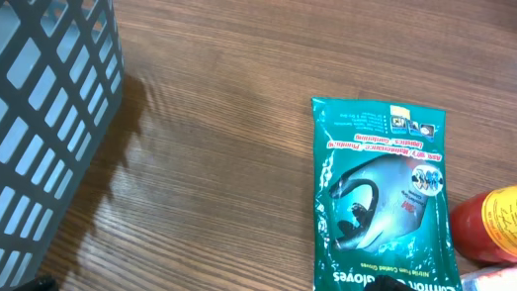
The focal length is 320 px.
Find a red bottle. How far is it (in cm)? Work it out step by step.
Position in the image: (491, 219)
Edges: (491, 192), (491, 261)
Size in the image = 261 - 192 = 69 px
Real size ≈ 6.1 cm
Depth = focal length × real size / size in the image = 320 × 6.1 / 69 = 28.3 cm
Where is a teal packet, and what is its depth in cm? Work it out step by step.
Position in the image: (382, 217)
Edges: (315, 227), (448, 226)
Size in the image = √((448 - 315)² + (227 - 226)²) = 133 px
Real size ≈ 12.3 cm
Depth = focal length × real size / size in the image = 320 × 12.3 / 133 = 29.6 cm
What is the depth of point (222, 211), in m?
0.314
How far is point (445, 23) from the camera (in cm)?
39.7
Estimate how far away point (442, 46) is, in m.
0.385
